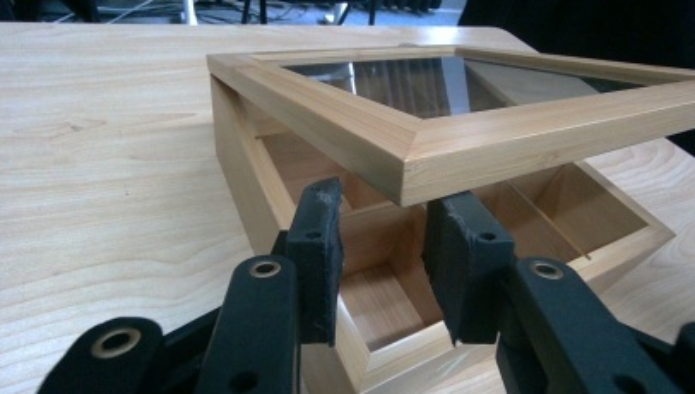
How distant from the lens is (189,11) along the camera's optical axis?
163.8 cm

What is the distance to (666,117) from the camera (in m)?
0.142

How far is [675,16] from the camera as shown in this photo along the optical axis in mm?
1011

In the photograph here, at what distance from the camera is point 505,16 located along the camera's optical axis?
4.536 feet

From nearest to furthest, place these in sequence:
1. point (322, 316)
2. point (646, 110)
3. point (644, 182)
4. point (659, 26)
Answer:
point (322, 316), point (646, 110), point (644, 182), point (659, 26)

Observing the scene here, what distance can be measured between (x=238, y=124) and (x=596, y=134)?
178 mm

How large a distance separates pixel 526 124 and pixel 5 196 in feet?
1.023

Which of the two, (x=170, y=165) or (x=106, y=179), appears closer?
(x=106, y=179)

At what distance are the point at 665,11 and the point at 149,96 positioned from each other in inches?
52.62

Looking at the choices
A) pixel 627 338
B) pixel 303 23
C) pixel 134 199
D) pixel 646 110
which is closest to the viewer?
pixel 627 338

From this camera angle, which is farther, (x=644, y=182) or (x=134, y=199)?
(x=644, y=182)

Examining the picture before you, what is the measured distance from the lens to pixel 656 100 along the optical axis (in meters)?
0.149

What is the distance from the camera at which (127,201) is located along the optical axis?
0.260 m

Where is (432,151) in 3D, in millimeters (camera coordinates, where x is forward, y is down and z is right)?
(85, -10, 19)

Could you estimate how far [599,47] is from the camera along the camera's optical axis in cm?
119.2

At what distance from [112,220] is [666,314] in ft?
1.333

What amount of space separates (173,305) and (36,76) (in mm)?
284

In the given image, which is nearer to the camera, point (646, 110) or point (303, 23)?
point (646, 110)

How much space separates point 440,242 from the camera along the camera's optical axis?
0.281 ft

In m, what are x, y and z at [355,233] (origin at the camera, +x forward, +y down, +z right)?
(0.208, 0.021, 0.004)

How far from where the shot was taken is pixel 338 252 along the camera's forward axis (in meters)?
0.086

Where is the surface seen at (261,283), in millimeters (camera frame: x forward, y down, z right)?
(67, 16, -16)

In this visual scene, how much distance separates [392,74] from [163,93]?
23.1cm
